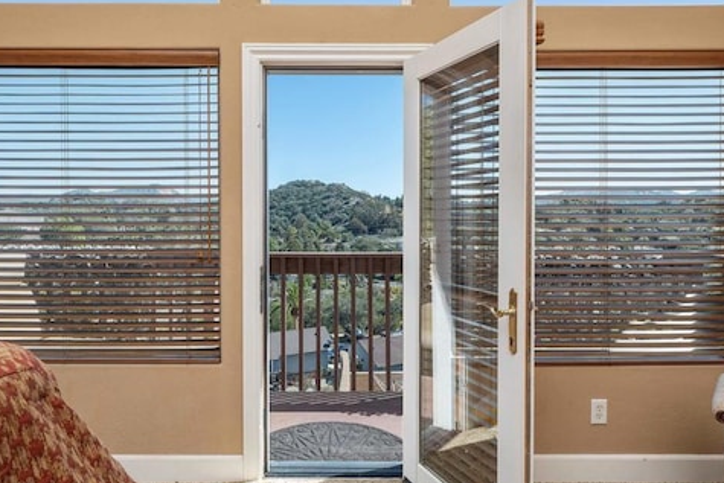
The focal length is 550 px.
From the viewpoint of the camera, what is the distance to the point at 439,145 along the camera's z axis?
248 centimetres

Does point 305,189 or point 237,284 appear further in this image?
point 305,189

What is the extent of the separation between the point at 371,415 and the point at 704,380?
1.89 m

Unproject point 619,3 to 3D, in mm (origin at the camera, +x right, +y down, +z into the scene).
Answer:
(1248, -1153, 2735)

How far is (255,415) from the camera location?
263cm

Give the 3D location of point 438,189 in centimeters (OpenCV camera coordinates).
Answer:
(34, -23, 249)

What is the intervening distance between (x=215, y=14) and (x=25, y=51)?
0.91m

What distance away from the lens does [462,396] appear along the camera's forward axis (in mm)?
2377

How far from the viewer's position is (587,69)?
2.67 meters

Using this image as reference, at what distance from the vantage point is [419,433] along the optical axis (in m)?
2.62

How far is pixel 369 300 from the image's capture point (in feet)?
13.0

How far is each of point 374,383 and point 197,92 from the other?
95.2 inches

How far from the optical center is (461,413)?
2382 millimetres

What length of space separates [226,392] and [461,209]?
4.63ft

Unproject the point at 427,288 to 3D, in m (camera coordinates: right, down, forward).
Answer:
(0.30, 0.22, 2.58)

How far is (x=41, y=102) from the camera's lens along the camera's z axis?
261cm

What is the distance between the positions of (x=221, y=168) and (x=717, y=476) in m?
2.80

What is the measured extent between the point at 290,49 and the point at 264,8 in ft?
0.78

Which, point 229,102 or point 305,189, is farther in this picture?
point 305,189

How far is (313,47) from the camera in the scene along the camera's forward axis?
8.50ft

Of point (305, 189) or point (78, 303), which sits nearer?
point (78, 303)
